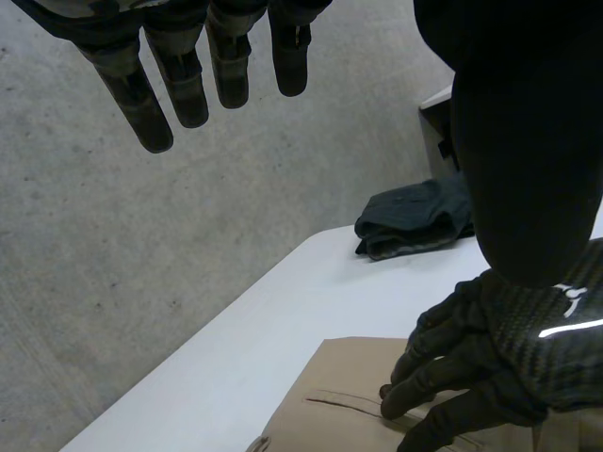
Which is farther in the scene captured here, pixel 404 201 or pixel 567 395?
pixel 404 201

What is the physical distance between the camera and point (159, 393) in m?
0.570

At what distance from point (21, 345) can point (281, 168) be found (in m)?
0.661

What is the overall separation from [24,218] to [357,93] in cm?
108.5

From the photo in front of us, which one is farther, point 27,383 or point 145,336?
point 145,336

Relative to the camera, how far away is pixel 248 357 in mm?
544

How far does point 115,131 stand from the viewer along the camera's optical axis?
2.240ft

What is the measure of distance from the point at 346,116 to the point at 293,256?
1.914ft

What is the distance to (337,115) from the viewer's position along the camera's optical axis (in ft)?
3.966

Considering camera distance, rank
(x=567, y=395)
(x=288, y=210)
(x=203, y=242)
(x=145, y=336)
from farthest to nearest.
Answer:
(x=288, y=210), (x=203, y=242), (x=145, y=336), (x=567, y=395)

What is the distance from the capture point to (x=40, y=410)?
542 millimetres

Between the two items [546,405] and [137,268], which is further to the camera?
[137,268]

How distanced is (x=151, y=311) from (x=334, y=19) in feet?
3.741

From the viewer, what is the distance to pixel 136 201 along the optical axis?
0.690 metres

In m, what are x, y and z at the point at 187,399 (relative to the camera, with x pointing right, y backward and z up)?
(-0.159, -0.511, -0.238)

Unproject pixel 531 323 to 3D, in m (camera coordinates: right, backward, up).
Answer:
(0.114, -0.182, -0.047)

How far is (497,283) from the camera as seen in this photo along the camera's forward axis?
0.210 meters

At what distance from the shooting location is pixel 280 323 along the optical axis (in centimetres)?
60.3

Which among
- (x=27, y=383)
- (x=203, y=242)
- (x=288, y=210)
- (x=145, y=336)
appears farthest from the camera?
(x=288, y=210)

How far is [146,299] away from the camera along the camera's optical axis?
0.677 metres

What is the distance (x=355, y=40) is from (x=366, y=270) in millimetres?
1063

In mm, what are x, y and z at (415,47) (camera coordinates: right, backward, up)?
(546, -1768, 875)

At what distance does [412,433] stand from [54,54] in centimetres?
76.5
